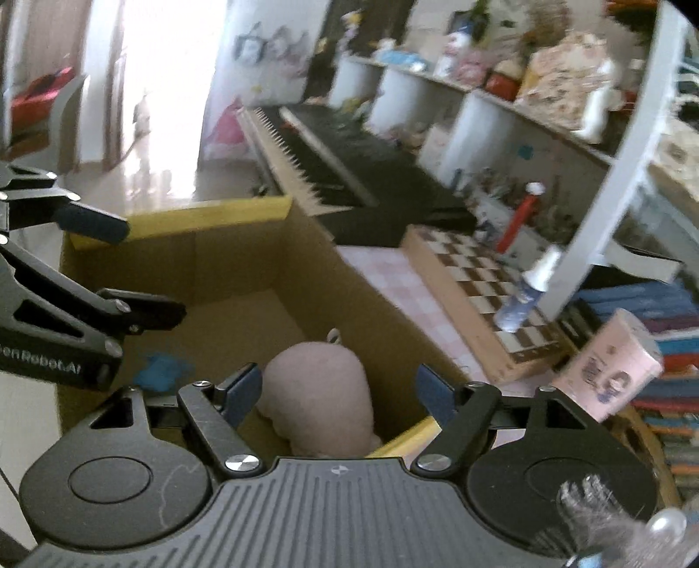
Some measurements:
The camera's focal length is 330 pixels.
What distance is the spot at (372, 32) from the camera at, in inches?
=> About 51.6 inches.
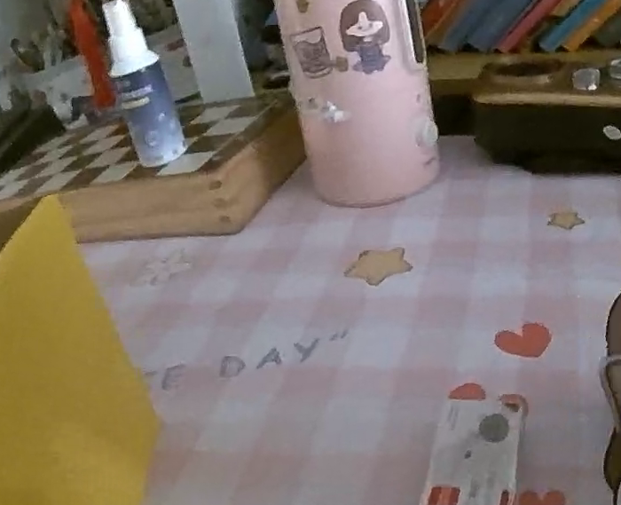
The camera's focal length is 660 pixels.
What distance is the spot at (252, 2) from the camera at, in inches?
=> About 22.1 inches.
